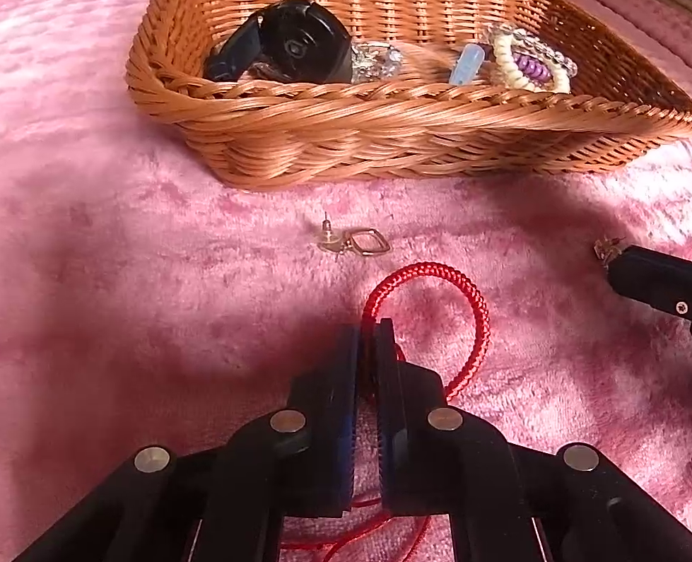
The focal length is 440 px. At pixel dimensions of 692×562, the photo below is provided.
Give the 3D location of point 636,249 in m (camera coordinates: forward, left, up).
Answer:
(0.157, -0.124, 0.010)

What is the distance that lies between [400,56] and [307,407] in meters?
0.20

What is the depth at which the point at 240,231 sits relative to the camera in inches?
6.23

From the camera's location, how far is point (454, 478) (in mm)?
72

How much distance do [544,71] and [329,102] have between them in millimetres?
185

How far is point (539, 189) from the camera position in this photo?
19.9 centimetres

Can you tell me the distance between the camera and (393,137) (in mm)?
150

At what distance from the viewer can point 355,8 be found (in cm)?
25.0

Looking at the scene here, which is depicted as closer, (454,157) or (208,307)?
(208,307)

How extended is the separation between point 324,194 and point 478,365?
9.2 cm

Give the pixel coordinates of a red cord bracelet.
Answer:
(451, 288)

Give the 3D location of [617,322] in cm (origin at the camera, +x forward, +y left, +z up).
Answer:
(15.5, -11.1, -2.0)

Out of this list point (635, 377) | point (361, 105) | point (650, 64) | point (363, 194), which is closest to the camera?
point (361, 105)

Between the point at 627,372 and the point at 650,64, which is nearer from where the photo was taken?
the point at 627,372

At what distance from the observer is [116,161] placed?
0.17 meters

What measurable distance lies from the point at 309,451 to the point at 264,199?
115 millimetres

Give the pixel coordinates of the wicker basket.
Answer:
[369, 142]

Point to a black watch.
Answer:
[292,46]

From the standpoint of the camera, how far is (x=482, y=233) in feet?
0.57

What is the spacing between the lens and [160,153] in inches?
6.88
